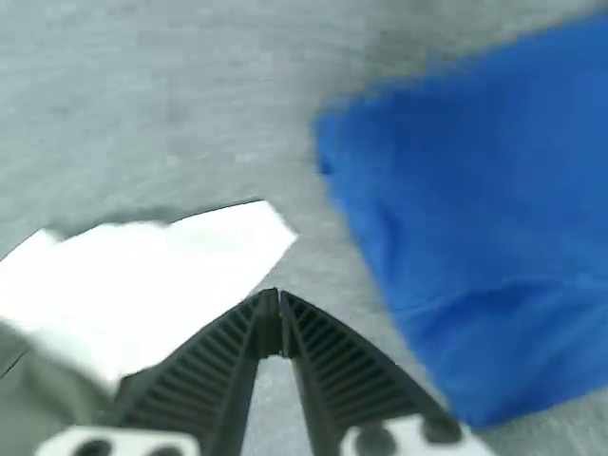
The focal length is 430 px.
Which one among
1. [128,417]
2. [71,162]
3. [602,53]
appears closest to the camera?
[128,417]

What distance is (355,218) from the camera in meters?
0.260

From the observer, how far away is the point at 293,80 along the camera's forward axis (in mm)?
258

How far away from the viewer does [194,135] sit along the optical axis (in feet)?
0.877

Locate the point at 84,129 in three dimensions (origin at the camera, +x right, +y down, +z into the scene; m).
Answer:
(-0.139, -0.063, 0.275)

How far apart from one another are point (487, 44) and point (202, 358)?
9.29 inches

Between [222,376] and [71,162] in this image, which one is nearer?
[222,376]

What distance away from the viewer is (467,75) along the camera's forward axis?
24.7 cm

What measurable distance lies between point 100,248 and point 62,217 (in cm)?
5.2

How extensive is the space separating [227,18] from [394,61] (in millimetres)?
103

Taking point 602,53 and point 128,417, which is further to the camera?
point 602,53

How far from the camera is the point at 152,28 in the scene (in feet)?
0.867

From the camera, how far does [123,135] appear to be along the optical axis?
27.2 cm

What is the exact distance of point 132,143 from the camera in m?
0.272

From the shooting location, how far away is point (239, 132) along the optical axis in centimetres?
26.5

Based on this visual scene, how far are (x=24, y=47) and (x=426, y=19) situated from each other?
251 mm

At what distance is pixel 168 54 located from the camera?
0.265 metres

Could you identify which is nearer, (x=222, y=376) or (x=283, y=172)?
(x=222, y=376)

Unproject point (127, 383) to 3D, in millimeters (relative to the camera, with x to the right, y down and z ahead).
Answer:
(-103, 91, 255)

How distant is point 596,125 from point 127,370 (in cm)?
30.2

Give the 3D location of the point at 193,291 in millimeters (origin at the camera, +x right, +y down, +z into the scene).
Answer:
(-64, 37, 252)

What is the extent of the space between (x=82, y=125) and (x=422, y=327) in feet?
0.812

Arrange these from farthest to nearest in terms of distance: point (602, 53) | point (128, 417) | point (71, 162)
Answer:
point (71, 162) > point (602, 53) > point (128, 417)
